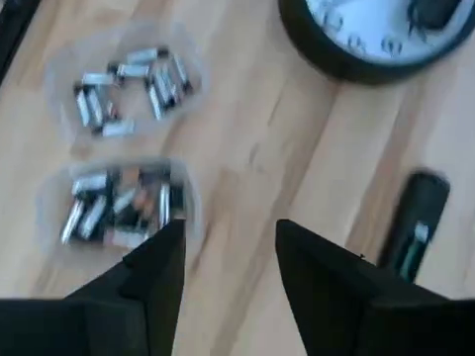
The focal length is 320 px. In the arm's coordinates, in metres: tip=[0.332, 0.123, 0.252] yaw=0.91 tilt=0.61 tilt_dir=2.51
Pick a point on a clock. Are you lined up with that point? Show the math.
Clock: at (370, 40)
Going straight down, the gripper lands at: (219, 258)
Error right in the image ≈ 0.160 m
Error up in the image ≈ 0.219 m
Image right, in the arm's axes = (cos(yaw), sin(yaw)) = (cos(0.91), sin(0.91)) = (0.614, 0.790)
Image up, in the arm's axes = (-sin(yaw), cos(yaw)) = (-0.790, 0.614)
Move = error right × image right + error up × image up = 0.160 × (0.614, 0.790) + 0.219 × (-0.790, 0.614) = (-0.075, 0.261) m
New position = tip + move = (0.332, 0.123) + (-0.075, 0.261) = (0.257, 0.384) m
Length of the move = √((-0.075)² + 0.261²) = 0.272 m
Lined up (within 0.02 m)? 0.272 ≥ 0.02, so no
